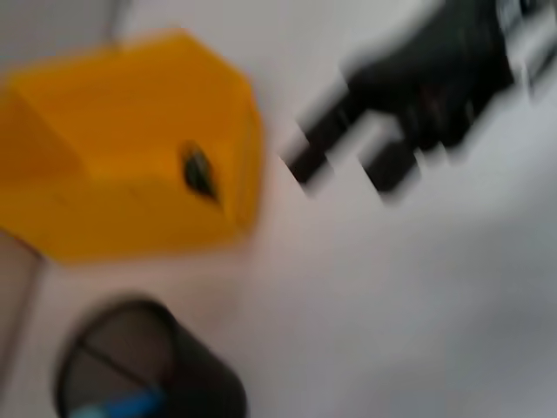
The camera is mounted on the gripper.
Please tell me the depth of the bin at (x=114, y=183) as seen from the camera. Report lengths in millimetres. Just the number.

362

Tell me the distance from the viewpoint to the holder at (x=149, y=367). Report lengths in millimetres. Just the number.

371

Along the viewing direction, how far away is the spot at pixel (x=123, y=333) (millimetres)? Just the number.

345

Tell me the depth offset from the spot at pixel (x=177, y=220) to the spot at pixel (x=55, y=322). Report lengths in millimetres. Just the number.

82

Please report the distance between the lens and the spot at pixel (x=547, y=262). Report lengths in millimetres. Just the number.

357

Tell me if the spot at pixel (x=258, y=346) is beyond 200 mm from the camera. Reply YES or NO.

YES.

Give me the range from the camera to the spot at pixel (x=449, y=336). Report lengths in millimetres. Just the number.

353

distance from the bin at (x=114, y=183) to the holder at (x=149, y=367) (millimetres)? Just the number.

130

